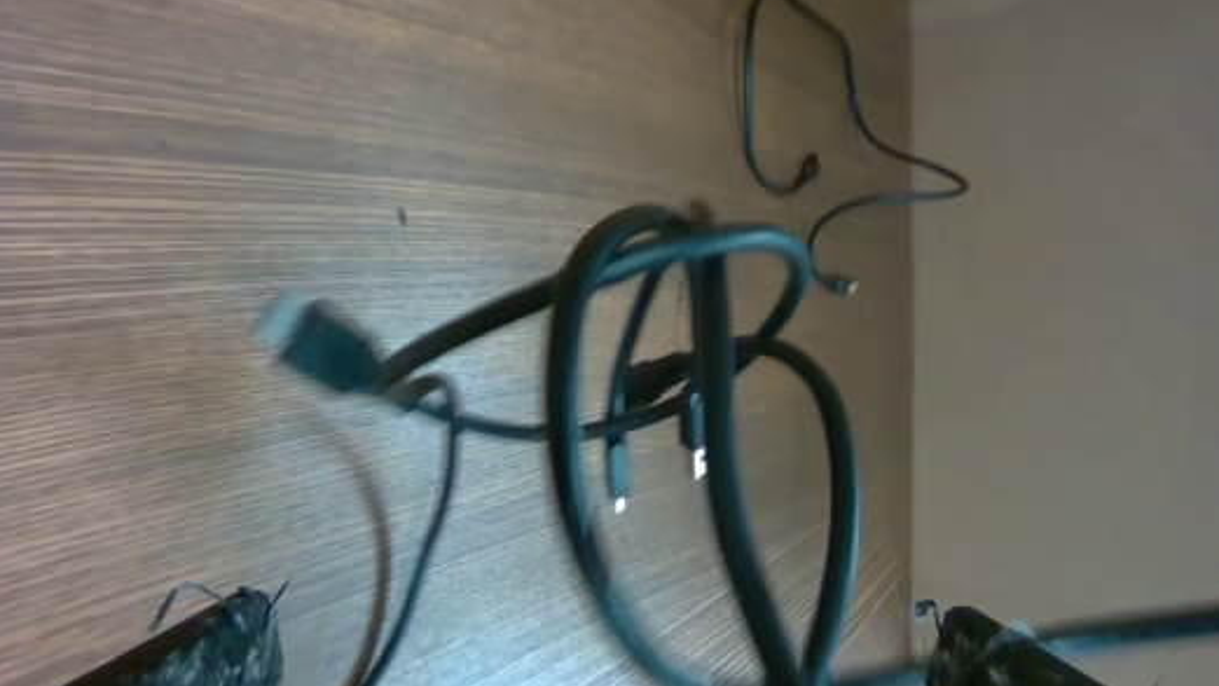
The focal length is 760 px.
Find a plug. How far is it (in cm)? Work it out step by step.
Location: (312, 338)
Edges: (266, 306), (377, 380)
Size in pixels = √((377 − 266)² + (380 − 306)²) = 133 px
Actual size ≈ 5.2 cm
Depth = focal length × actual size / size in pixels = 760 × 5.2 / 133 = 29.7 cm
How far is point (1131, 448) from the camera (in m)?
0.73
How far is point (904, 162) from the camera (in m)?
0.80
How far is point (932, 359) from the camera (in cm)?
83.6
